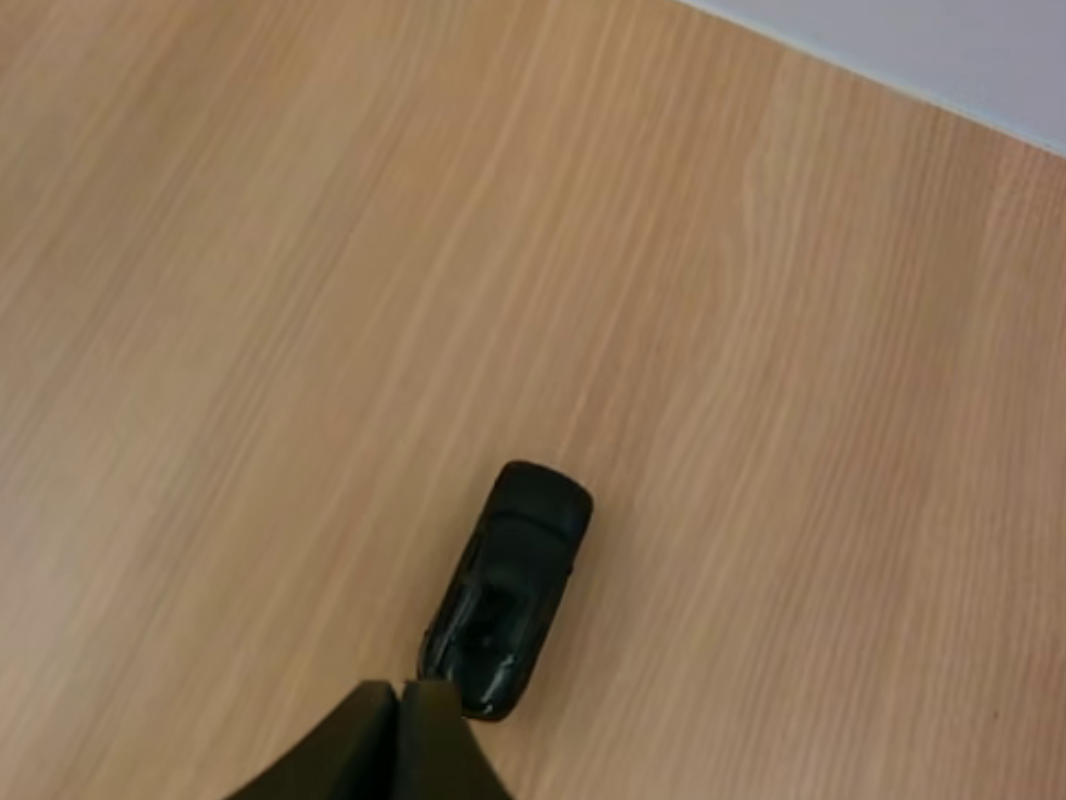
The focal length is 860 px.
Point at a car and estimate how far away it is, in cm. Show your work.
Position in the image: (511, 590)
Edges: (455, 571), (555, 611)
Span in the image = √((555 − 455)² + (611 − 571)²) = 108 px
Physical span ≈ 2.7 cm
Distance = focal length × physical span / span in the image = 860 × 2.7 / 108 = 21.5 cm
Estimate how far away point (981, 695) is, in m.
0.240
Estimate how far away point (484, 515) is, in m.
0.221
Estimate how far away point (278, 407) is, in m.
0.236
